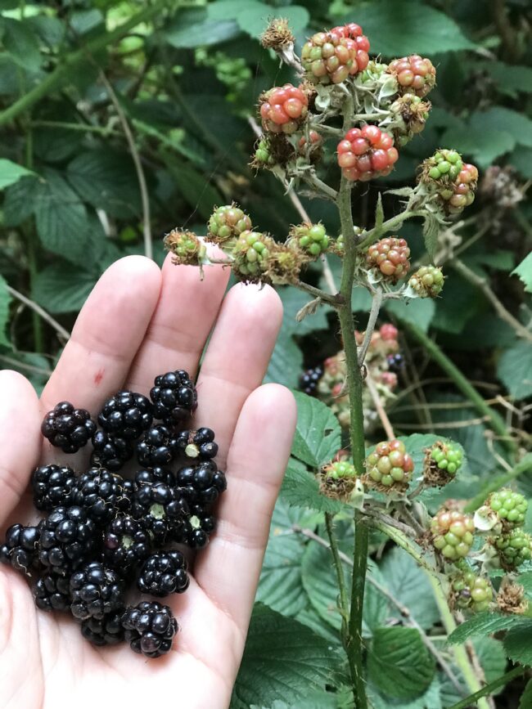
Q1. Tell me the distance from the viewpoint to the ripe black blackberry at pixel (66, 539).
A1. around 31.2 centimetres

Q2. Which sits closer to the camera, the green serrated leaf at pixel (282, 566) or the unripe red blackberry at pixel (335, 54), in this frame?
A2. the unripe red blackberry

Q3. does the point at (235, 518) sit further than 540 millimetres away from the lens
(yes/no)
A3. no

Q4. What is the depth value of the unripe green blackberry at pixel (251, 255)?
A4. around 25.7 centimetres

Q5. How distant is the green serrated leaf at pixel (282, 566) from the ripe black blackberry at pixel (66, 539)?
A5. around 9.5 centimetres

